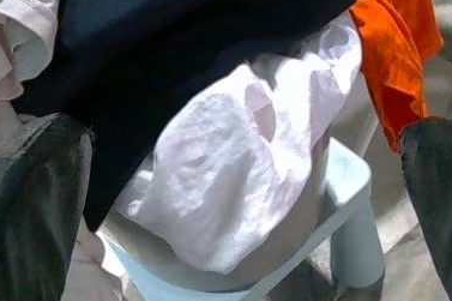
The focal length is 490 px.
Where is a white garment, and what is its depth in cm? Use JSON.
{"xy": [226, 172], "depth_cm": 22.5}
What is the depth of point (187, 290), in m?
0.51
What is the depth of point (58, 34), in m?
0.23
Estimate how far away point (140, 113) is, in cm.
24.0
